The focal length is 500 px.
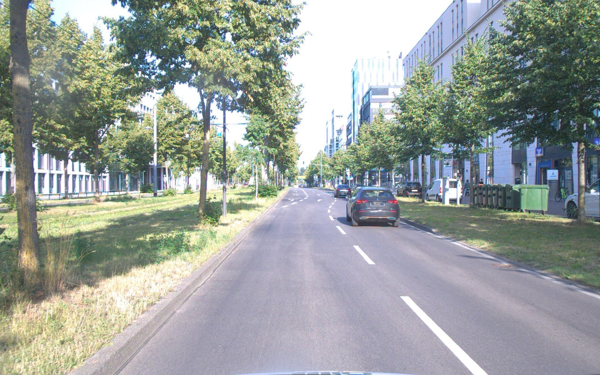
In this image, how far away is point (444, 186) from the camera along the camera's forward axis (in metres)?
32.2

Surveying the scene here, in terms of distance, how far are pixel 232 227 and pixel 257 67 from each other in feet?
14.8

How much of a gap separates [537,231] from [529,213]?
19.7 ft

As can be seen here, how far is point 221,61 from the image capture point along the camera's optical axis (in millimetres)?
13815

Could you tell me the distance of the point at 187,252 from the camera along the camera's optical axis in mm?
9548

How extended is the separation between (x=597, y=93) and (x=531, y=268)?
941 centimetres

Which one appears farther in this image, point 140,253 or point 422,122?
point 422,122

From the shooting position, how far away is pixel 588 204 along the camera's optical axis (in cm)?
1868

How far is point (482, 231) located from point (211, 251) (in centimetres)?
922

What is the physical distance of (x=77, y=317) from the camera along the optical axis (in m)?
4.85

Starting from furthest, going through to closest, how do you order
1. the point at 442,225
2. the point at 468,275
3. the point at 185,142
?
the point at 185,142, the point at 442,225, the point at 468,275

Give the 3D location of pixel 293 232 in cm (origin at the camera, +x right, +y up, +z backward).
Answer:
(-36, -144, -1585)

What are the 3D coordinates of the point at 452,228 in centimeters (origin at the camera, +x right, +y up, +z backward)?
(476, -137, -1633)

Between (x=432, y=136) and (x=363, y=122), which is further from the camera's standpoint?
(x=363, y=122)

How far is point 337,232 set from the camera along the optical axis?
1596cm

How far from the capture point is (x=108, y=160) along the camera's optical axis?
213 feet

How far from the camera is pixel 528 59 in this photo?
16888 mm

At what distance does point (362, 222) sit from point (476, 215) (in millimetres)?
5509

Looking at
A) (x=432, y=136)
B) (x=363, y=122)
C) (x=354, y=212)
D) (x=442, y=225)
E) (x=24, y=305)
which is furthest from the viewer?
(x=363, y=122)

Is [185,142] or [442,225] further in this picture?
[185,142]

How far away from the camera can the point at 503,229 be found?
15.4 metres

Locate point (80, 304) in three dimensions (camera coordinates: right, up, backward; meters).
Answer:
(-2.43, -1.24, -5.47)

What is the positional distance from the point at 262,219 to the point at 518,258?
39.9 ft
